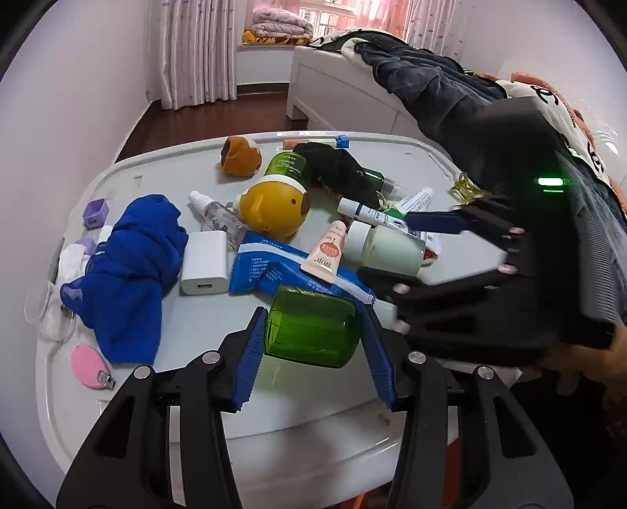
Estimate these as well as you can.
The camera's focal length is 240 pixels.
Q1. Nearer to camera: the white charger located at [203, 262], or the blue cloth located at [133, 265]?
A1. blue cloth

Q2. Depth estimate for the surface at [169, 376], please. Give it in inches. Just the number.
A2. 2.7

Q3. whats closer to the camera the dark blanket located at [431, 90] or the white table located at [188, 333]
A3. white table

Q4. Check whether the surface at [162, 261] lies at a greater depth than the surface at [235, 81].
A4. no

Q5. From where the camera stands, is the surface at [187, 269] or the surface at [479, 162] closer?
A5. surface at [187, 269]

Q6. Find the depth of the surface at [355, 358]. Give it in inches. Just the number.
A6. 6.7

